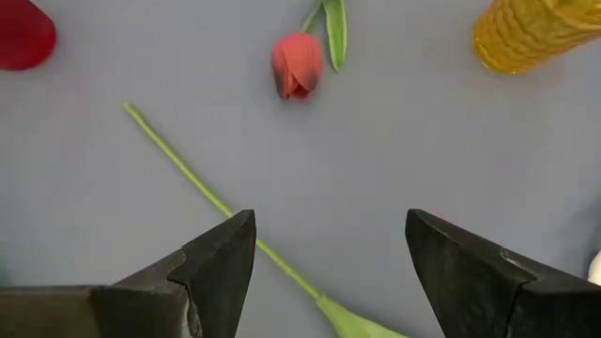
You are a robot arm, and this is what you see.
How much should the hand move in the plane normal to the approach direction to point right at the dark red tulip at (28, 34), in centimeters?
left: 19.6 cm, then up: 7.3 cm
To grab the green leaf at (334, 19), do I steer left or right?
right
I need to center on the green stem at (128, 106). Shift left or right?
left
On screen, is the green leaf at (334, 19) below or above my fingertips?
above
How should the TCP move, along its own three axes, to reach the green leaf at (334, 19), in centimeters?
right: 1.4 cm, then up: 8.8 cm, then forward: 17.6 cm
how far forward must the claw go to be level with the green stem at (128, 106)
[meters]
about 0.130 m
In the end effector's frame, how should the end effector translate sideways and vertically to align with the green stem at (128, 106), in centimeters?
left: 14.1 cm, then up: 2.5 cm
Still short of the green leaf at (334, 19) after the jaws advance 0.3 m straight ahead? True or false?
false
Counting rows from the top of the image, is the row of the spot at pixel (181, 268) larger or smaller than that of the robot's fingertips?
larger
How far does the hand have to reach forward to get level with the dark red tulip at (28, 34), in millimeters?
about 126 mm
